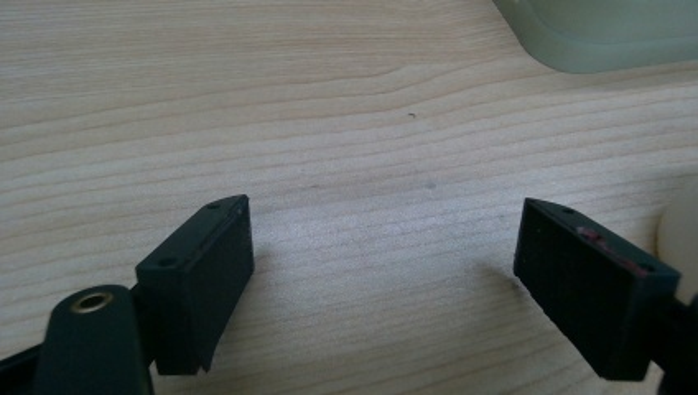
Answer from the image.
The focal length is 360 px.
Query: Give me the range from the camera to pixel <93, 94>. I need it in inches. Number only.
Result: 5.2
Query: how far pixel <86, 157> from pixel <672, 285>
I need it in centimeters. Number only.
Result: 15.6
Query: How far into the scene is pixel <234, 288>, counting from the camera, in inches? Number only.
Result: 3.1
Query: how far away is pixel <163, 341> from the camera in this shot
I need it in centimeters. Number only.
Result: 6.3
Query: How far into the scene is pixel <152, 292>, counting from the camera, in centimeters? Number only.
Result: 6.0
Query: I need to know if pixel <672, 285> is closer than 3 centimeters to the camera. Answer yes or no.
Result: No
